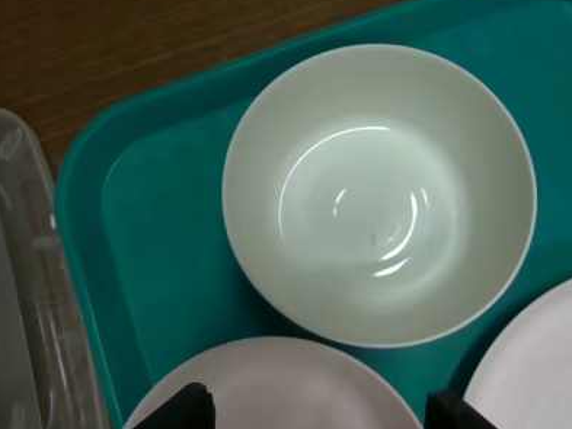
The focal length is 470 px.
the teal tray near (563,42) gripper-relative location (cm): 12.4 to the right, then 5.8 up, then 19.2 forward
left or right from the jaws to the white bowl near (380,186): right
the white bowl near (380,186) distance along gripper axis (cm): 14.0
